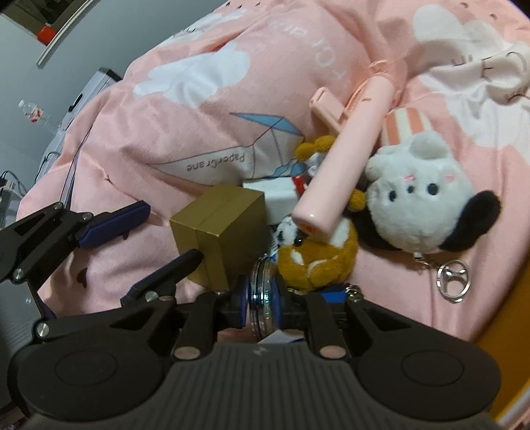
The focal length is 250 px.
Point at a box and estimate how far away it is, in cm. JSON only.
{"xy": [225, 223], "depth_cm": 15.2}
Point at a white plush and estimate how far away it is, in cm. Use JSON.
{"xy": [414, 223], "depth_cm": 12.9}
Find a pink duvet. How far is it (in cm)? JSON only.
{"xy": [212, 106], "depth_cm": 17.1}
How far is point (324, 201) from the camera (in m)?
0.144
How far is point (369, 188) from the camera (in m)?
0.163
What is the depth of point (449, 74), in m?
0.156
